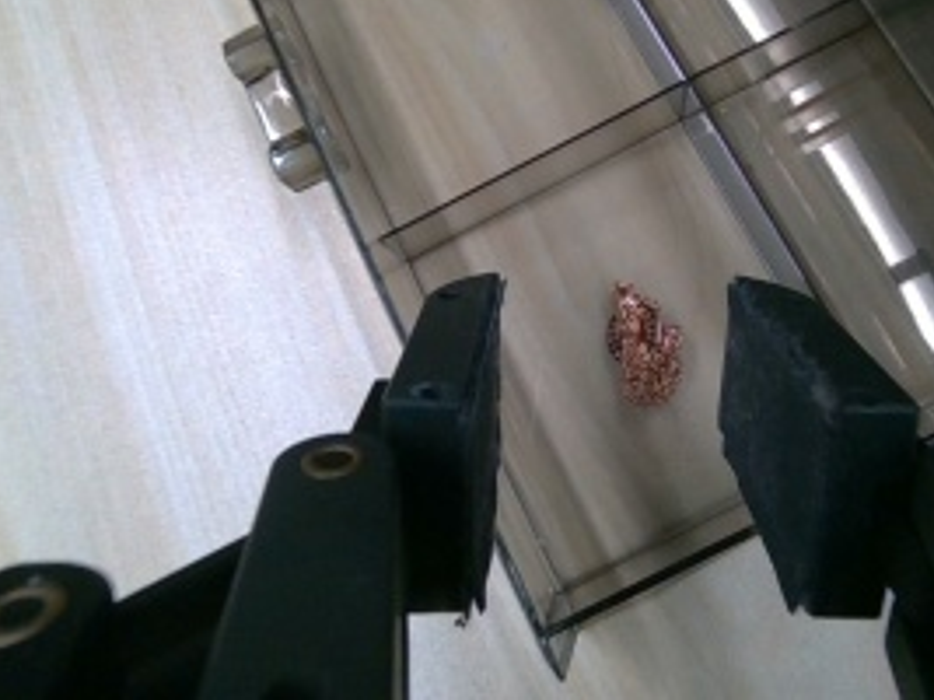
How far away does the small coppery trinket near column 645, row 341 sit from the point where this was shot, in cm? Roughly 14.4 cm
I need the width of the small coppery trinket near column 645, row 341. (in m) Roughly 0.014 m
